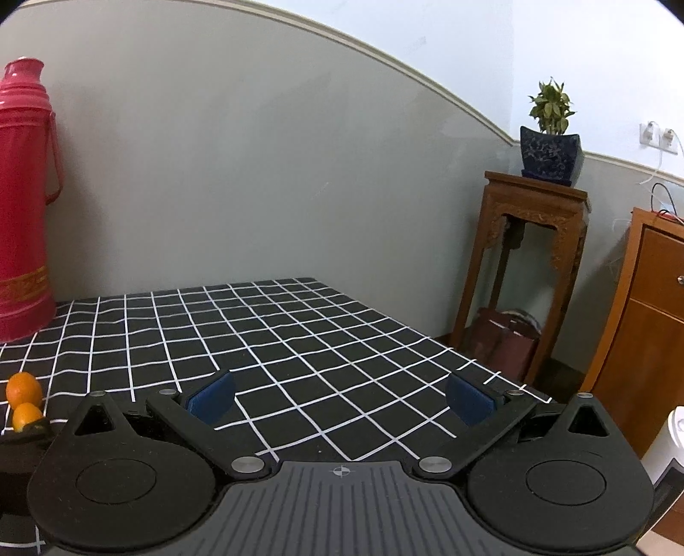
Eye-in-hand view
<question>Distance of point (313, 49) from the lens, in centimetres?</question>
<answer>50.3cm</answer>
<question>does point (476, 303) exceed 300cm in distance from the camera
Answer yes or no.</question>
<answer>no</answer>
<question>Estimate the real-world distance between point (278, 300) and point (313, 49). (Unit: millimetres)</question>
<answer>508mm</answer>
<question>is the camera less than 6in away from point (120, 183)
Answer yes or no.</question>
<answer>no</answer>
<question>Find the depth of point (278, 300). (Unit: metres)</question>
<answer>0.515m</answer>
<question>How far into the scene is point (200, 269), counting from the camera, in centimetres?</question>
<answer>52.3cm</answer>
